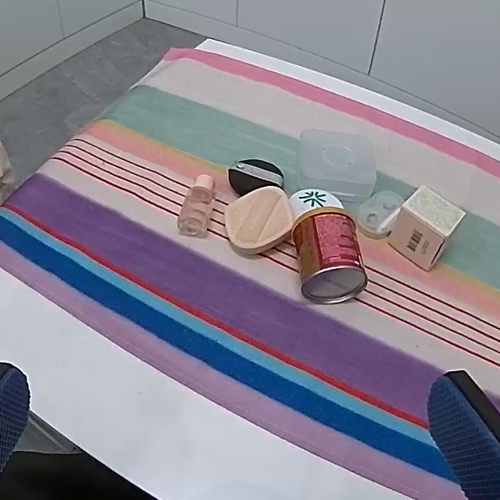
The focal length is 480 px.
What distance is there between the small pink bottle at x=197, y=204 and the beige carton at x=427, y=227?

215 mm.

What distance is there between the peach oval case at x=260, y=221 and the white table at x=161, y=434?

203 mm.

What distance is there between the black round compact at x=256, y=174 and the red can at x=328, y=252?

135 mm.

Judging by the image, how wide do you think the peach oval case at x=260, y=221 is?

61 mm.

